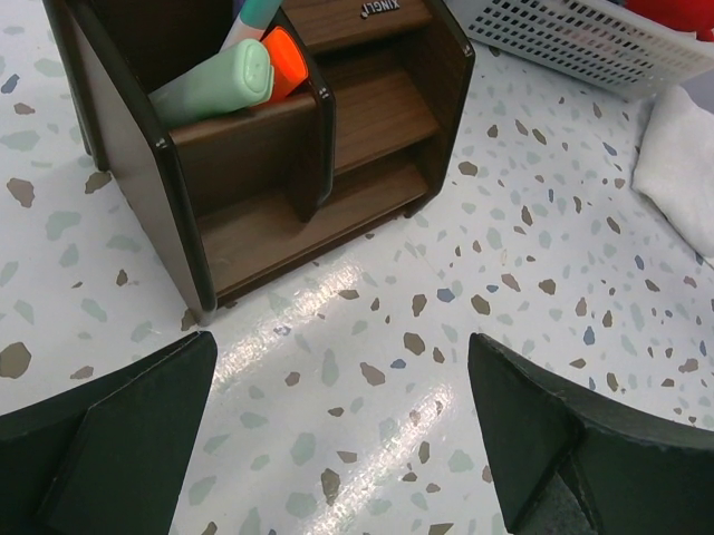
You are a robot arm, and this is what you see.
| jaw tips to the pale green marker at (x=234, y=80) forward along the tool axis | 80 millimeters |
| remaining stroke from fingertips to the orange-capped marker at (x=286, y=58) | 111 millimeters |
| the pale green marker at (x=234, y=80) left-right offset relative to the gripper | 40 millimeters left |
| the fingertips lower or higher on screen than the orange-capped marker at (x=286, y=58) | lower |
